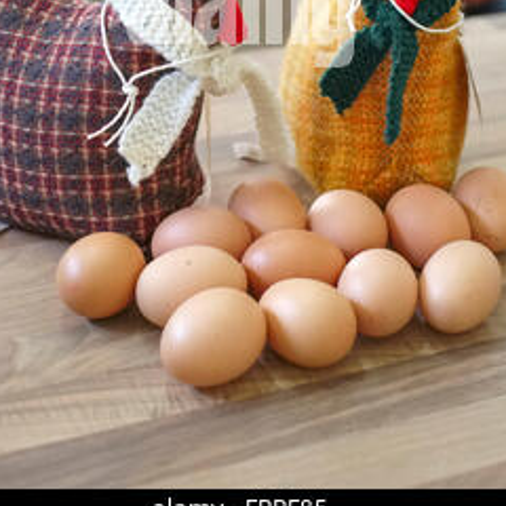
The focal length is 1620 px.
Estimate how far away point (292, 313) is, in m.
0.826
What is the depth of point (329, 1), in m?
0.942
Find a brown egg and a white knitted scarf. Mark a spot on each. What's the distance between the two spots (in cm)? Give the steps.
Brown egg: pixel (184, 279), depth ≈ 83.7 cm
White knitted scarf: pixel (180, 83), depth ≈ 88.2 cm
Offset across the image ≈ 10.0 cm
Depth offset = 88.2 - 83.7 = 4.5 cm
Total distance = √(offset across the image² + depth offset²) = √(10.0² + 4.5²) = 11.0 cm
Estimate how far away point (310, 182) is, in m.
0.975
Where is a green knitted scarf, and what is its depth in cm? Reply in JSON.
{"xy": [384, 34], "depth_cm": 89.9}
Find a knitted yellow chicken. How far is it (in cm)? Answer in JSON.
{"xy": [382, 28], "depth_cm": 89.8}
